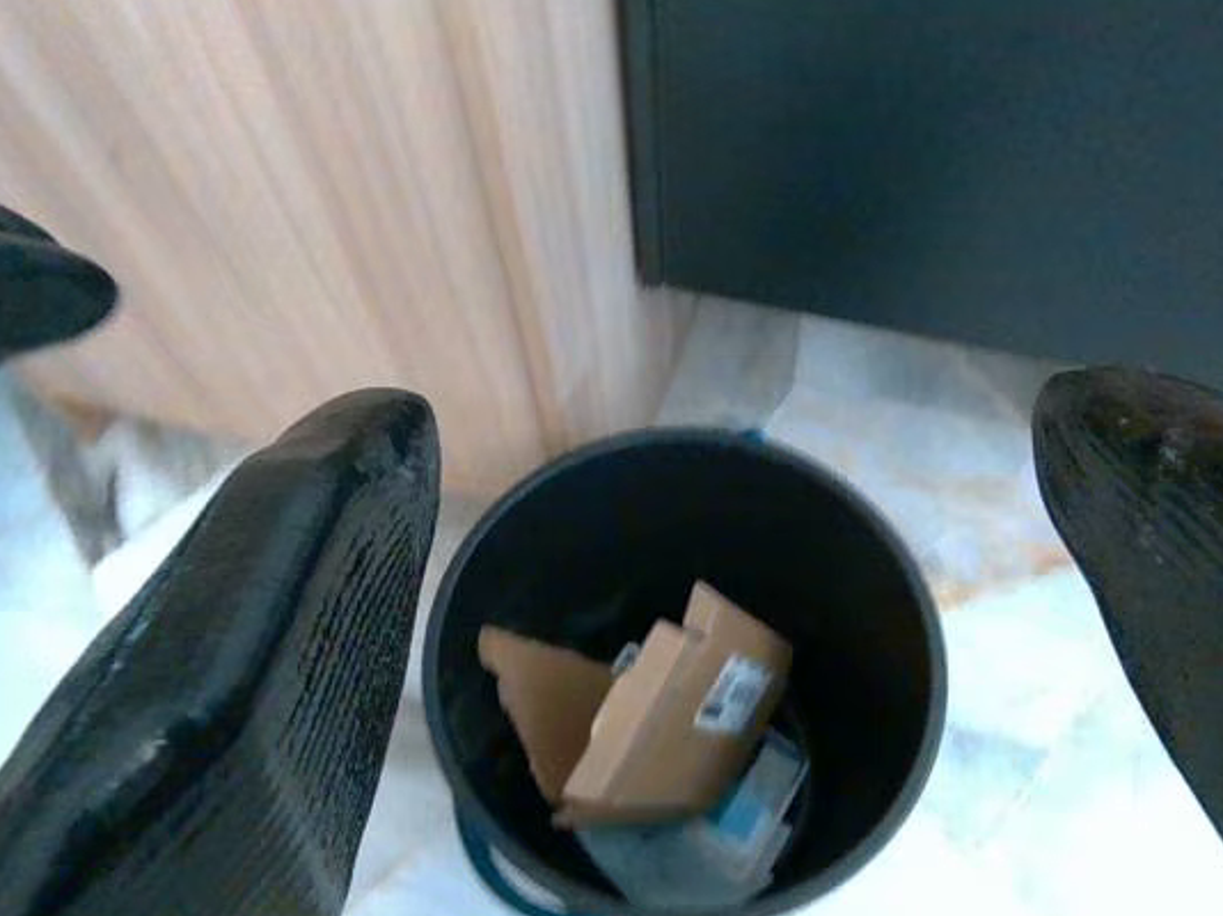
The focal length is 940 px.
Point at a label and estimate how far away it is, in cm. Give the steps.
Location: (734, 697)
Edges: (716, 732), (752, 660)
Size in pixels = √((752 - 716)² + (732 - 660)²) = 80 px
Real size ≈ 5.0 cm
Depth = focal length · real size / size in pixels = 940 · 5.0 / 80 = 58.8 cm
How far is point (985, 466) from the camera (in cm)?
85.1
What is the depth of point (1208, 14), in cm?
46.8
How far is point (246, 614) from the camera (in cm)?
6.0
